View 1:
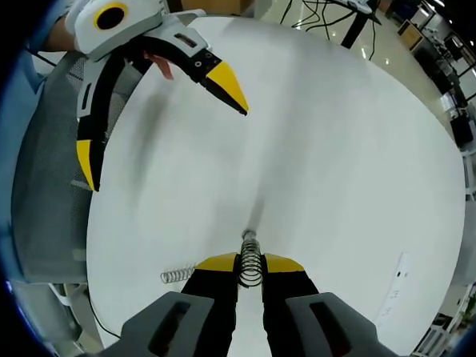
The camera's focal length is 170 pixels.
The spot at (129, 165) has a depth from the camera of 21.7cm.
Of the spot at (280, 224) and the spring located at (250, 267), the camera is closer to the spring located at (250, 267).
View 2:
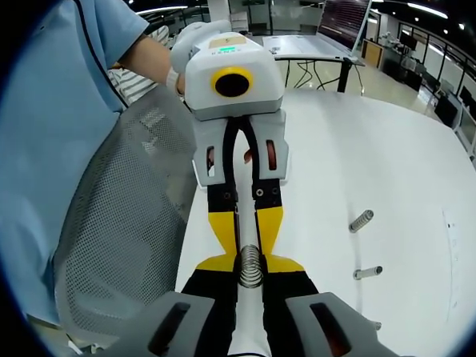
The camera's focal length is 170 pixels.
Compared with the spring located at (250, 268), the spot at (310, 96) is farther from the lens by 33.5cm.
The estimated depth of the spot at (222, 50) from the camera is 8.3cm.
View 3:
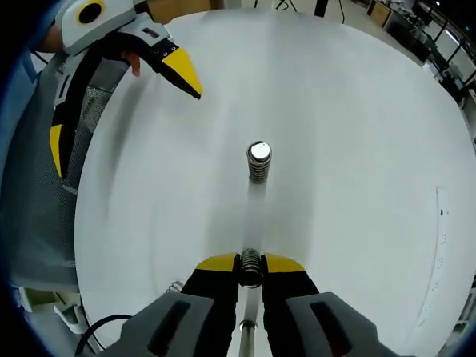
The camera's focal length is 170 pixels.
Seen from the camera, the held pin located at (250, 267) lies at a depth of 9.5cm.
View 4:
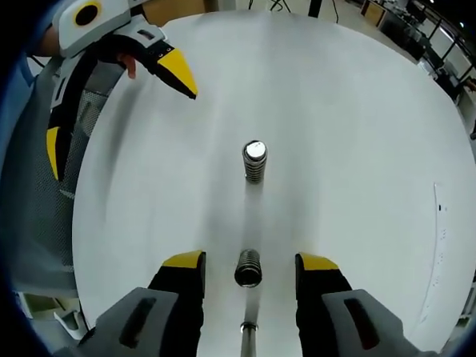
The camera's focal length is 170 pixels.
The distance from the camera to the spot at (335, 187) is 14.5cm.
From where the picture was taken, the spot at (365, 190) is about 14.2cm away.
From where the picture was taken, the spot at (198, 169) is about 15.9cm away.
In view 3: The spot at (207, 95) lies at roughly 18.4cm from the camera.
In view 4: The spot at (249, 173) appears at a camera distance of 13.3cm.
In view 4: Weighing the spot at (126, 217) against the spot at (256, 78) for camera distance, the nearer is the spot at (126, 217).
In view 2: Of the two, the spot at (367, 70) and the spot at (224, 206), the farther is the spot at (367, 70).
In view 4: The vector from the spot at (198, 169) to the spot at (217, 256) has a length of 8.2cm.
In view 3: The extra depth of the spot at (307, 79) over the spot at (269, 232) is 4.2cm.
